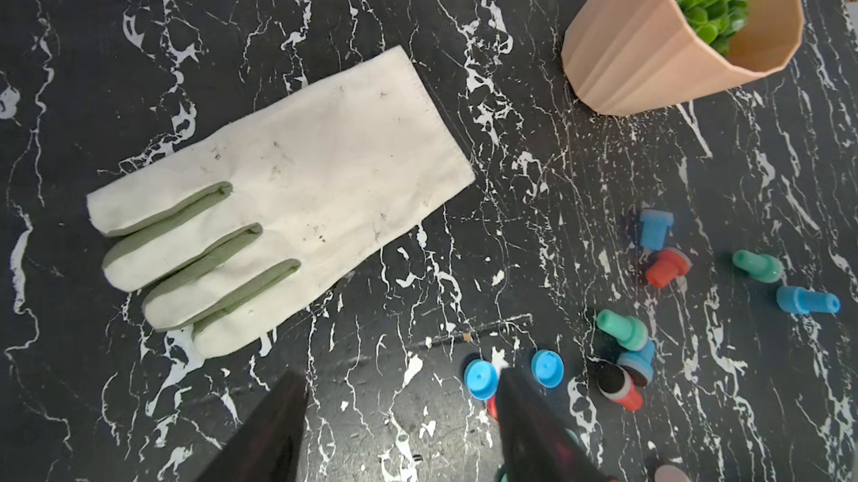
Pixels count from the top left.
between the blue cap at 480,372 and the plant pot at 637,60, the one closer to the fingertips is the blue cap.
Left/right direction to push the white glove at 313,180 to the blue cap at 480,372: right.
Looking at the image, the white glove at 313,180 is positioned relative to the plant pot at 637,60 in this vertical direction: down.
